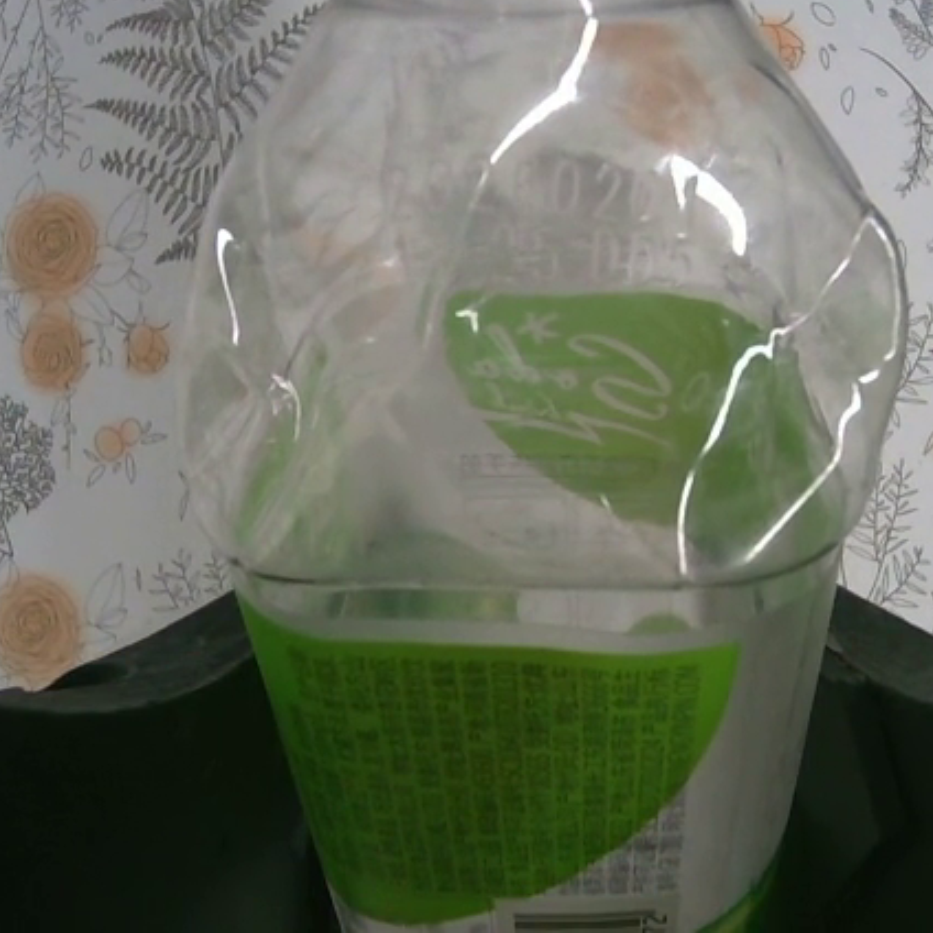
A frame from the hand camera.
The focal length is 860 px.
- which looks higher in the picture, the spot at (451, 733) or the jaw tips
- The jaw tips are higher in the picture.
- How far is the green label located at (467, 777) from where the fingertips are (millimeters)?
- Close to 84 millimeters.
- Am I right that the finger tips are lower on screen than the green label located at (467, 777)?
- No.
